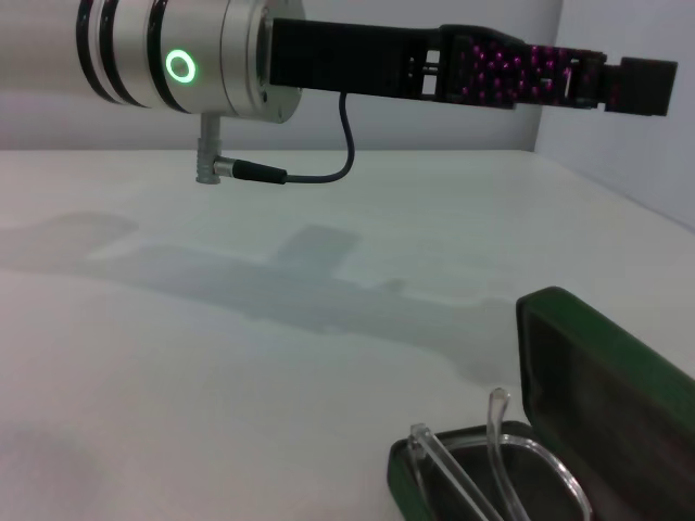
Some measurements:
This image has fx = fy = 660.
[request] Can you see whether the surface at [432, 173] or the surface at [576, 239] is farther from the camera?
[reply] surface at [432, 173]
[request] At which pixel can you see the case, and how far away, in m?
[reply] [608, 396], 0.21 m
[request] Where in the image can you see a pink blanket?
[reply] Not in the image.
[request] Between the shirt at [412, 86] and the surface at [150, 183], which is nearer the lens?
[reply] Can't see any shirt.
